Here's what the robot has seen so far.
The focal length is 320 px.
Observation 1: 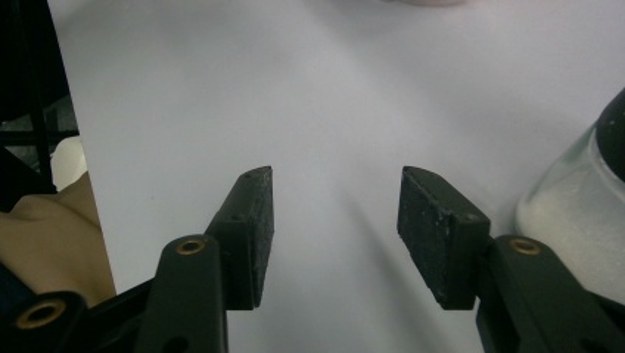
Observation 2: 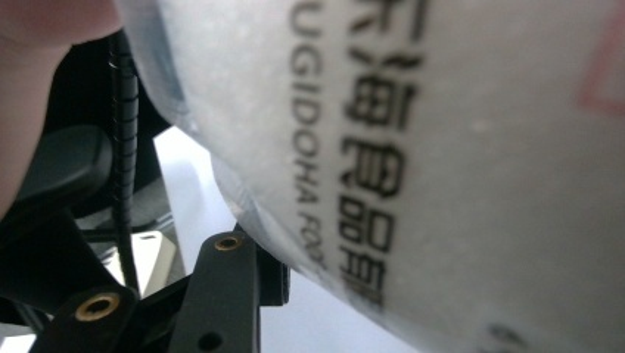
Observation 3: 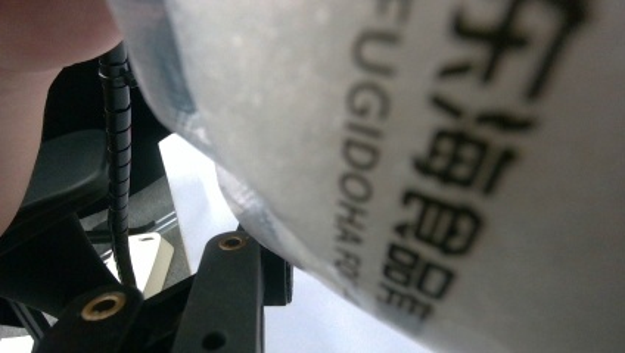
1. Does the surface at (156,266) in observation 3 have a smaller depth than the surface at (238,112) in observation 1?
no
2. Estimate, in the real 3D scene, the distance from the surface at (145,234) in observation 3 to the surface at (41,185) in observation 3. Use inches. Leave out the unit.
41.5
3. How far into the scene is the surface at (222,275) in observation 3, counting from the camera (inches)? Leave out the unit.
3.0
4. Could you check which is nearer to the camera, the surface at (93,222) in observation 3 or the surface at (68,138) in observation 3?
surface at (68,138) in observation 3
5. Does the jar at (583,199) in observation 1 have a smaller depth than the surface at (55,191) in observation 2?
yes
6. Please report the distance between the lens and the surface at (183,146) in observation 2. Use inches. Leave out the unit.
13.9
